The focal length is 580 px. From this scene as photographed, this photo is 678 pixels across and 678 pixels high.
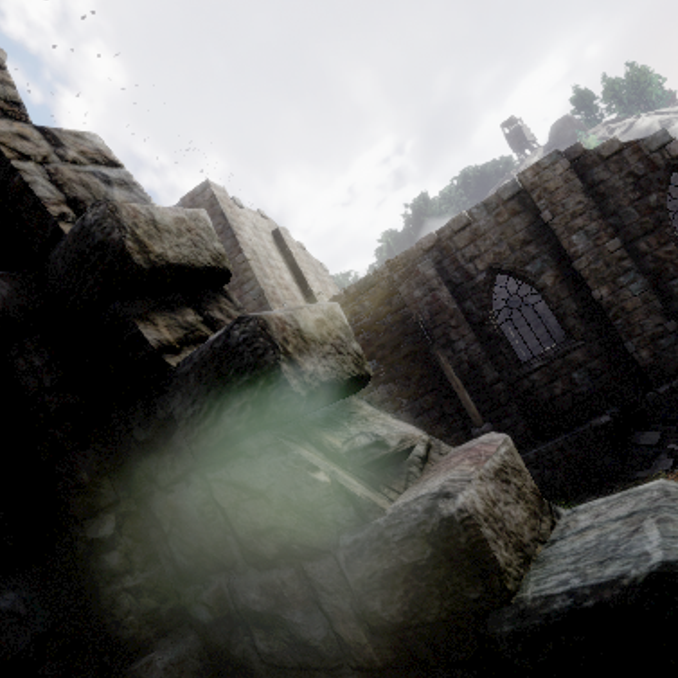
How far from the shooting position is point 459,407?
17851 mm

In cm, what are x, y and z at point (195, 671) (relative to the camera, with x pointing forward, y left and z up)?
(267, 68, -157)

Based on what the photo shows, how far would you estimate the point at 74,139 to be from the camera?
11.8 feet

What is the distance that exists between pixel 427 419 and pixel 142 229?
16.0m

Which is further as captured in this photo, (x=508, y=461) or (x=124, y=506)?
(x=124, y=506)

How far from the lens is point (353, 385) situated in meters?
2.79

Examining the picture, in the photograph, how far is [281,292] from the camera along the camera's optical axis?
22.1 metres

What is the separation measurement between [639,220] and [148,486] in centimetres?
1693

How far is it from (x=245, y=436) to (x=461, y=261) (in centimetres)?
1617

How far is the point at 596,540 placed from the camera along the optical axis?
6.97 feet

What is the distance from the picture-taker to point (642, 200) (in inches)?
645

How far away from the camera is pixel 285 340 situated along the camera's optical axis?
248cm

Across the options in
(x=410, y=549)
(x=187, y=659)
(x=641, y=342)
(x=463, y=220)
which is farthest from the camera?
(x=463, y=220)

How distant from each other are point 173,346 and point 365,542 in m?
1.31

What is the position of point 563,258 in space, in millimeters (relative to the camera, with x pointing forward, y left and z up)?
(16967, -6483, 2322)

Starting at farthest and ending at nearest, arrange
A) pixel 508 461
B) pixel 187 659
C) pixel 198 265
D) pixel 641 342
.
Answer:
1. pixel 641 342
2. pixel 198 265
3. pixel 187 659
4. pixel 508 461

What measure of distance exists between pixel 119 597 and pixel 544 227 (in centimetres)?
1667

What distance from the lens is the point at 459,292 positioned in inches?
703

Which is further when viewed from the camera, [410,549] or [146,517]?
[146,517]

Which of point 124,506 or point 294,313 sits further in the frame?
point 124,506

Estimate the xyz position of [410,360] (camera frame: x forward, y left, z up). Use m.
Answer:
(18.27, -2.25, -0.70)

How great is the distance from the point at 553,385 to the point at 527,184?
589 centimetres

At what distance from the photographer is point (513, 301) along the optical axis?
1231 inches
